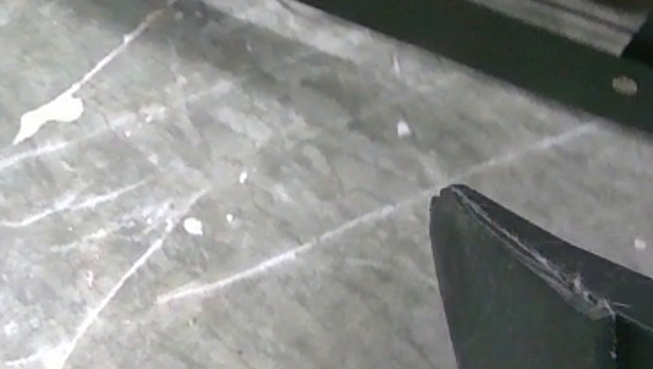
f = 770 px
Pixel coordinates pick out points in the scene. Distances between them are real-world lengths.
dist the spot at (393, 65) to the spot at (205, 324)?
Somewhere around 13.2 centimeters.
camera to the spot at (393, 65) distance pls
32.8 centimeters from the camera.
At what distance from the camera does the spot at (205, 324) appear?
About 30.2 centimeters from the camera.
Camera-to-spot at (553, 111) range?
About 32.1 centimeters from the camera.
Is the spot at (43, 287) out past 14 centimeters from the camera?
Yes.
How far is the spot at (344, 266) from me, looking through this camera?
I'd estimate 30.7 centimeters.
Where along the depth axis is the spot at (486, 143), counting from the camera?
It's roughly 31.8 centimeters from the lens.
Tell me how far into the scene the spot at (185, 188) sits, measured from the camera.
It's about 31.6 centimeters away.
